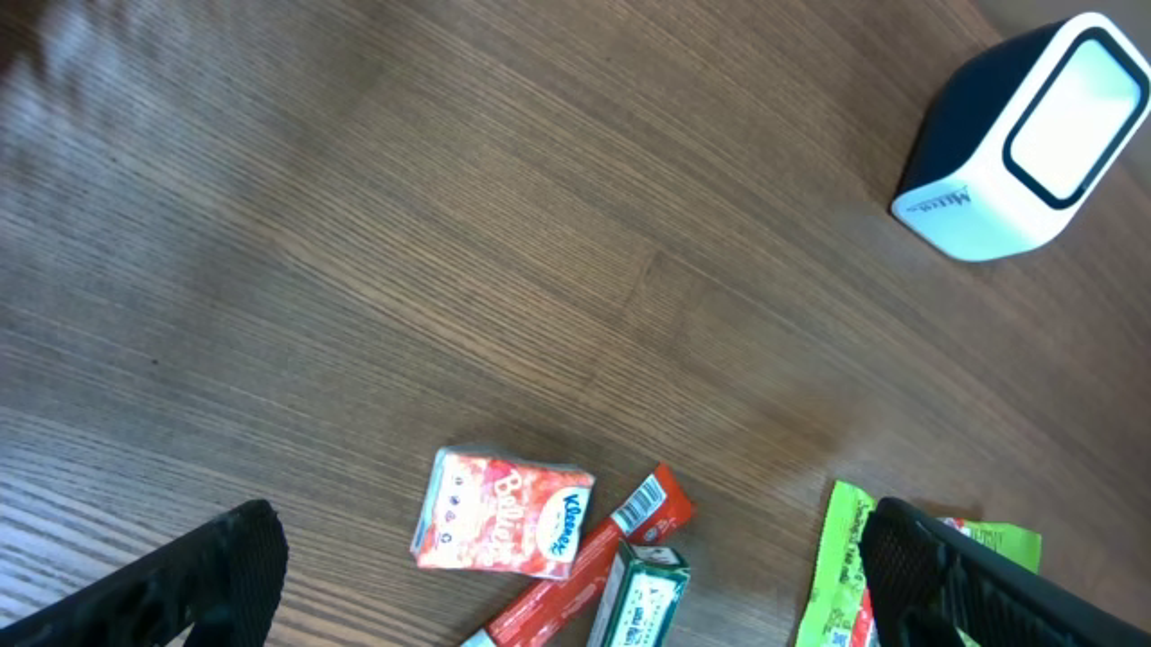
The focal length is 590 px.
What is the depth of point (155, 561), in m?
0.071
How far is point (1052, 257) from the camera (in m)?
0.443
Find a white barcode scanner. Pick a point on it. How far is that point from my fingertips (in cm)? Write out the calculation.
Where the fingertips would meet: pixel (570, 531), depth ≈ 9.5 cm
White barcode scanner: pixel (1036, 114), depth ≈ 32.2 cm
Forward = object depth − fingertip depth = 32.2 − 9.5 = 22.7 cm
Right of the fingertips ≈ 25.8 cm
Down from the fingertips ≈ -15.2 cm
Straight-line distance = √(forward² + right² + down²) = √(22.7² + 25.8² + (-15.2)²) = 37.6 cm
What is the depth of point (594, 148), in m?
0.309
